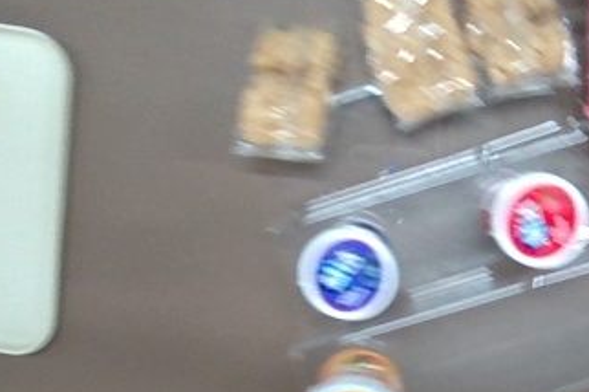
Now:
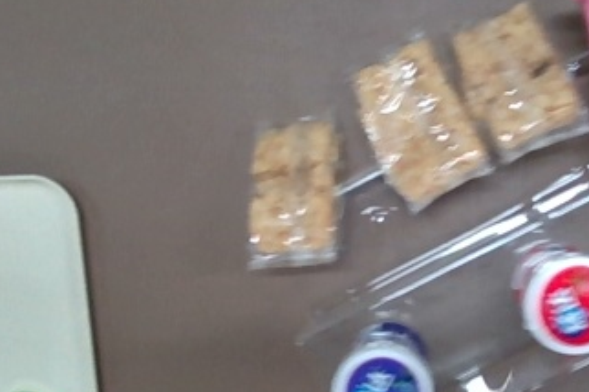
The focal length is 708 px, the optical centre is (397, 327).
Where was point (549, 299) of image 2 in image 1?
[517, 208]
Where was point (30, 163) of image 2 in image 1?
[28, 17]
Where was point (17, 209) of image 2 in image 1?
[6, 60]
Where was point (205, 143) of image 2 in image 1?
[208, 30]
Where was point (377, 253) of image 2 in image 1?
[360, 165]
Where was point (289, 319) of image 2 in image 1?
[261, 216]
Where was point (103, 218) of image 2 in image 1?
[93, 85]
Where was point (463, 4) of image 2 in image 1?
out of view
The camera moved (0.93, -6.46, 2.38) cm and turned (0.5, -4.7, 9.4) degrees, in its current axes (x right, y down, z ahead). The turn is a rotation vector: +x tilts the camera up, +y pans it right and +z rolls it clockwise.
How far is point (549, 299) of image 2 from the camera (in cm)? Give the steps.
In image 1: (517, 208)
Lens distortion: small
Corrected for the turn = (517, 208) rotated by (-0.5, 4.7, -9.4) degrees = (556, 189)
Parallax in y = 189 − 299 = -110 px
Pixels from centre = 189 − 327 = -138 px
Depth = (focal length × move down − pixels from centre × move ahead) ÷ parallax = (708 × (-6.46) − (-138) × 2.38) ÷ (-110) = (-4573.68 − (-328.44)) ÷ (-110) = -4245.24 ÷ (-110) = 38.6 cm
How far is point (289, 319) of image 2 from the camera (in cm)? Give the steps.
In image 1: (261, 216)
Lens distortion: small
Corrected for the turn = (261, 216) rotated by (-0.5, 4.7, -9.4) degrees = (305, 242)
Parallax in y = 242 − 319 = -77 px
Pixels from centre = 242 − 327 = -85 px
Depth = (focal length × move down − pixels from centre × move ahead) ÷ parallax = (708 × (-6.46) − (-85) × 2.38) ÷ (-77) = (-4573.68 − (-202.3)) ÷ (-77) = -4371.38 ÷ (-77) = 56.8 cm
